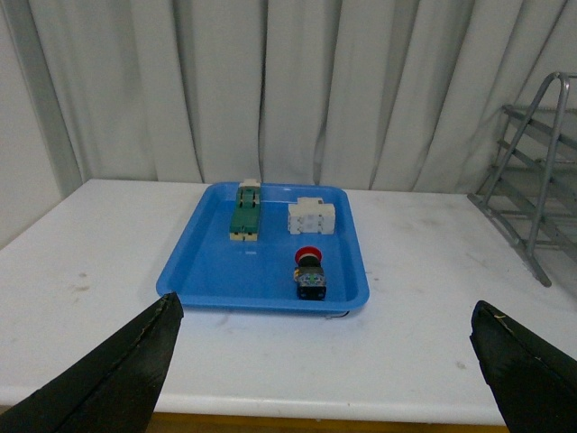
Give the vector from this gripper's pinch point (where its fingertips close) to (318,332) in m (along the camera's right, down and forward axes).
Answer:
(0.027, 0.109, 0.324)

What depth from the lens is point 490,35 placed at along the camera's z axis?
1.834 ft

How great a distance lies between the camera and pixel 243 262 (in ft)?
1.747

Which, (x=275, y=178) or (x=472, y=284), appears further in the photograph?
(x=275, y=178)

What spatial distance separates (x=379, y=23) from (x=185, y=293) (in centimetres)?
49.7

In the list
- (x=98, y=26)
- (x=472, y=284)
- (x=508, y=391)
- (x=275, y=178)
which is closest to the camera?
(x=508, y=391)

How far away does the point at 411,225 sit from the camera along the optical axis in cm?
63.8

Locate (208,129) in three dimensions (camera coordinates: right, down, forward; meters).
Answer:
(-0.148, -0.172, 0.670)

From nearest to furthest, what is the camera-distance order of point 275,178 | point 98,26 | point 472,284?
point 472,284 → point 98,26 → point 275,178

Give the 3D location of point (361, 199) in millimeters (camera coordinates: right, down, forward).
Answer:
(146, -43, 714)

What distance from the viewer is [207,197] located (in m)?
0.649

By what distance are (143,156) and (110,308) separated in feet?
1.211

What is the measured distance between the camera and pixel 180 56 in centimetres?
60.7

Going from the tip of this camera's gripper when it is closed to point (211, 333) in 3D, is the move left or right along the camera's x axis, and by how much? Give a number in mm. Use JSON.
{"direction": "left", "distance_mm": 99}

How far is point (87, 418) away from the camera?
0.062 meters

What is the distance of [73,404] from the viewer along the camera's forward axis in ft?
0.201

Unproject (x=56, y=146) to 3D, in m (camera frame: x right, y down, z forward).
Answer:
(-0.431, -0.139, 0.662)

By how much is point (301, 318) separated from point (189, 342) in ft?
0.440

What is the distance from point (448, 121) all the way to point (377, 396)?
49.5 cm

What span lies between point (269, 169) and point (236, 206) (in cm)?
13.8

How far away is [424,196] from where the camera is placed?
73.8 cm

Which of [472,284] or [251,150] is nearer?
[472,284]

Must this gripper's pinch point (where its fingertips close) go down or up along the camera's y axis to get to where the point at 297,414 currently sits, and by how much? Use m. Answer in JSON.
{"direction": "down", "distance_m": 0.168}

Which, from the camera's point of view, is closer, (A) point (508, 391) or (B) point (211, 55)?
(A) point (508, 391)

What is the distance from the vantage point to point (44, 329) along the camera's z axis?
420mm

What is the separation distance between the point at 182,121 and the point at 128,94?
106mm

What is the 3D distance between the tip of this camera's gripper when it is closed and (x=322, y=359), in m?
0.320
